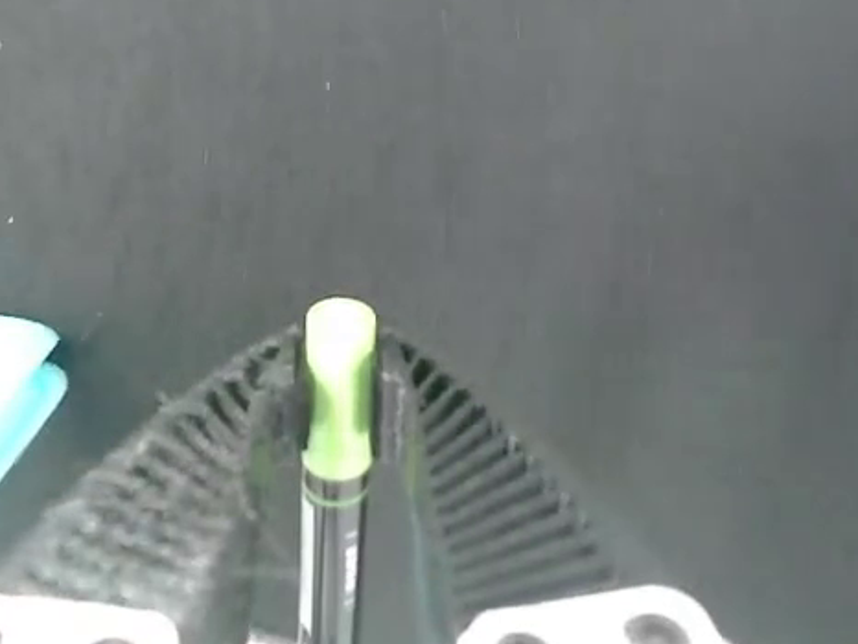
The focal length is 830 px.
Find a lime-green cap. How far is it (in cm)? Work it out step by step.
Location: (339, 352)
Edge pixels: (339, 299), (339, 483)
Apparent size = 483 - 299 = 184 px
Real size: about 2.9 cm
Distance from the camera = focal length * real size / apparent size = 830 * 2.9 / 184 = 13.1 cm
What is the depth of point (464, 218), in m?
0.288
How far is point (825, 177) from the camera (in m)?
0.283
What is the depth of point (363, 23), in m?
0.291
